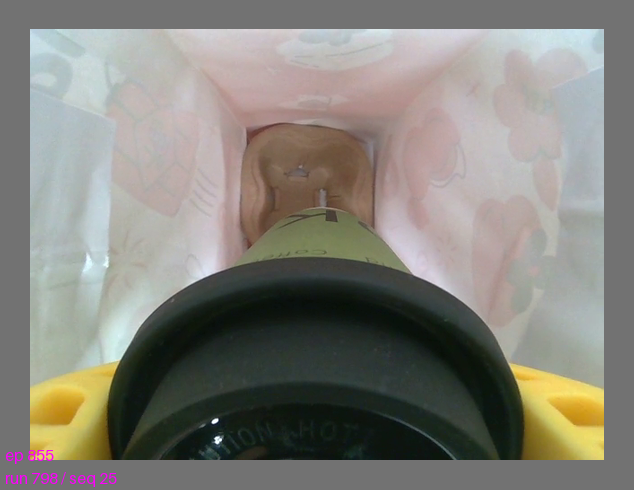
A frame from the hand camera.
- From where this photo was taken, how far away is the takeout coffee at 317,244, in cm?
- 9.3 centimetres
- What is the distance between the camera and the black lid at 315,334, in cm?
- 5.8 centimetres
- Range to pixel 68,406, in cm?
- 6.6 centimetres
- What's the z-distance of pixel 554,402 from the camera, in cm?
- 6.7 centimetres
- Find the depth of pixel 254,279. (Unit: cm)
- 6.2 centimetres
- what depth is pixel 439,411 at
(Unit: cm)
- 5.3 centimetres
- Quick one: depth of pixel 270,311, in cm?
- 6.4 centimetres
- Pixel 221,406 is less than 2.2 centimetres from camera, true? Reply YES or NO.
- NO
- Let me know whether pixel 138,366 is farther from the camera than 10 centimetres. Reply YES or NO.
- NO
